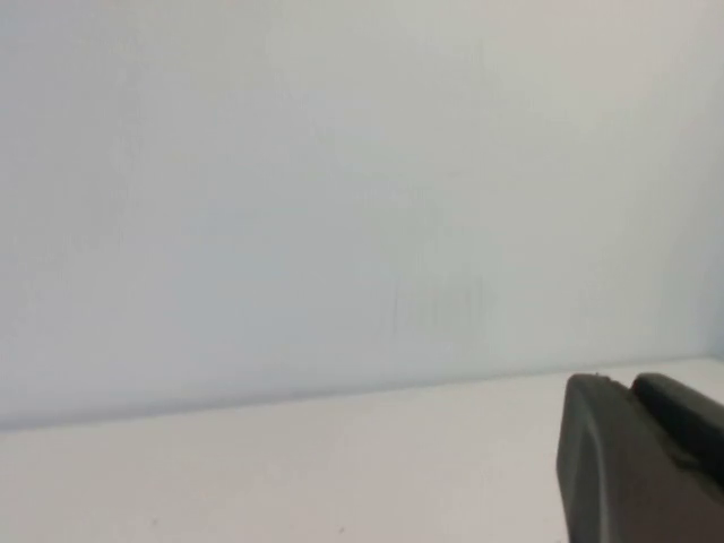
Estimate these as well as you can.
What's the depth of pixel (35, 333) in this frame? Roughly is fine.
63cm
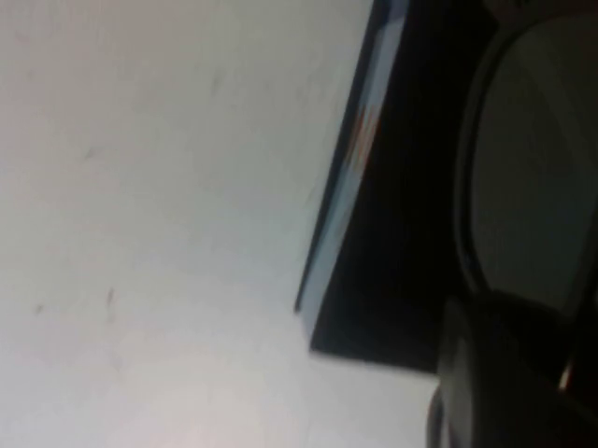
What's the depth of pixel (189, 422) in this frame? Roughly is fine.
23cm
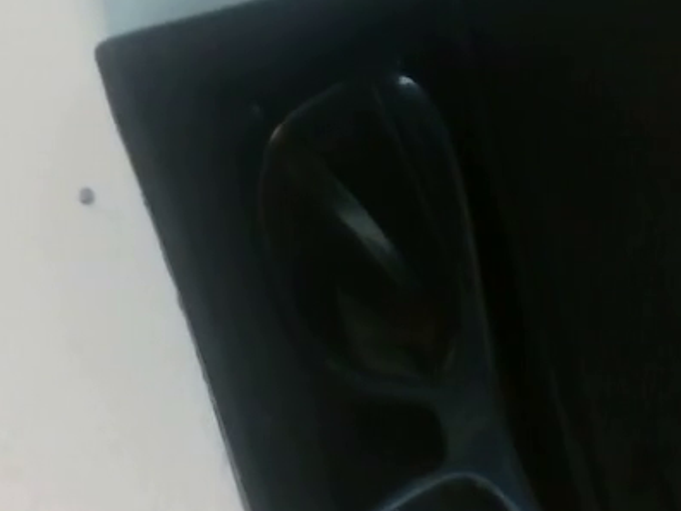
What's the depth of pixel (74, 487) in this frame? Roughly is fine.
23cm
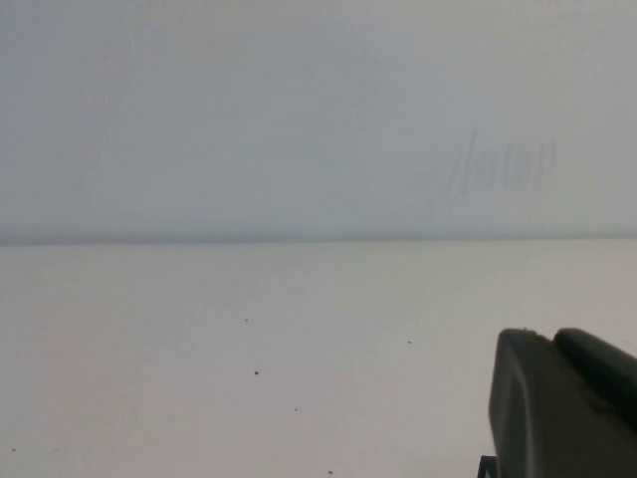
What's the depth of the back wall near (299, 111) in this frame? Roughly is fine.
63cm
